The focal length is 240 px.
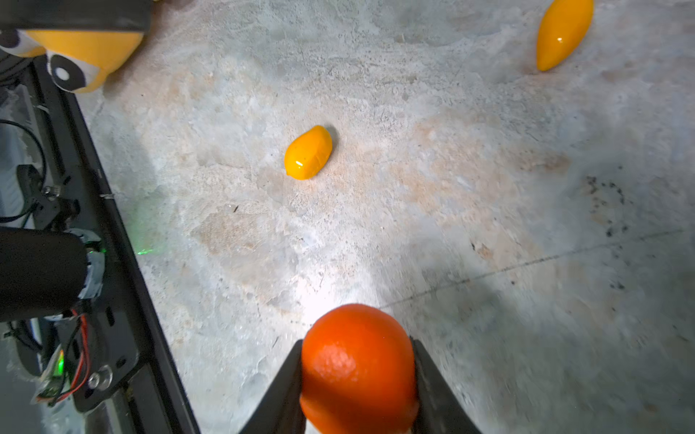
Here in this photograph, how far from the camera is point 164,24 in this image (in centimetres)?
26.5

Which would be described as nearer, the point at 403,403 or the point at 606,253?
the point at 403,403

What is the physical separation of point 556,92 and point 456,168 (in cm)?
7.3

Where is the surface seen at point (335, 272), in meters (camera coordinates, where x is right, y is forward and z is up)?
(-0.012, 0.165, -0.036)

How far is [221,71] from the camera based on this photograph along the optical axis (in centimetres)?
22.9

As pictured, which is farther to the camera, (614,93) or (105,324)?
(105,324)

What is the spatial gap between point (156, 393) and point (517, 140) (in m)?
0.301

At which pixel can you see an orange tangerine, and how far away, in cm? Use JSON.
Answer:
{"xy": [359, 356], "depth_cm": 7.3}

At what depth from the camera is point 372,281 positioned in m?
0.157

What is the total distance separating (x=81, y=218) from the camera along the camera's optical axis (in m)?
0.223

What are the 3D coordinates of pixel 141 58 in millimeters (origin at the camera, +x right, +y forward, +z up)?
(-231, 265, 159)

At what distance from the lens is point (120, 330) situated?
0.188 m

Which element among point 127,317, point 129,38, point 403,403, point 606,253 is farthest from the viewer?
point 129,38

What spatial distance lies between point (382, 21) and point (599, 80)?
0.486 ft

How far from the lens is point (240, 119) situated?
0.212 metres

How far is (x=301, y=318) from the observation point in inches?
6.50

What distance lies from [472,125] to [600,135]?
0.223 ft

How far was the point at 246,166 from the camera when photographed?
0.201m
